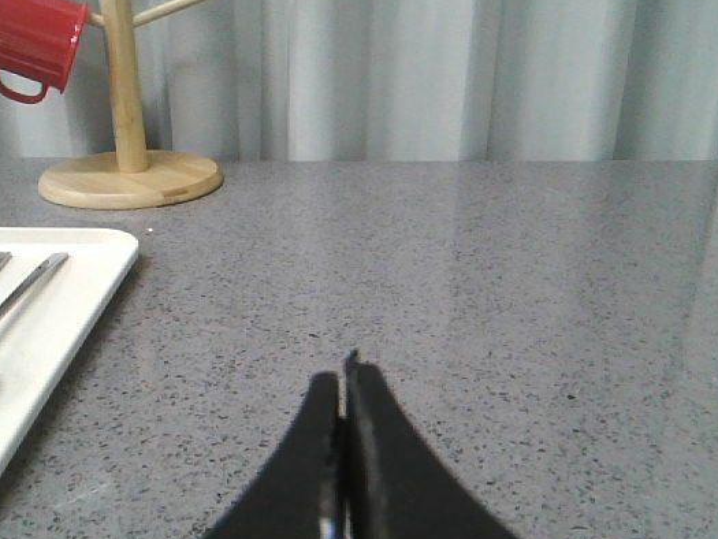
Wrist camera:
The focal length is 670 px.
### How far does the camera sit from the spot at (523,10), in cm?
62.3

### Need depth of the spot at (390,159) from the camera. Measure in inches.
26.5

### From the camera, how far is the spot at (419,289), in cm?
40.1

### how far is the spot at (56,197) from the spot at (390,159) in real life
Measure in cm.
31.4

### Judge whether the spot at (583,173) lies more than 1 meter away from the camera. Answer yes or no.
no

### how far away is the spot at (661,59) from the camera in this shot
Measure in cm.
64.9

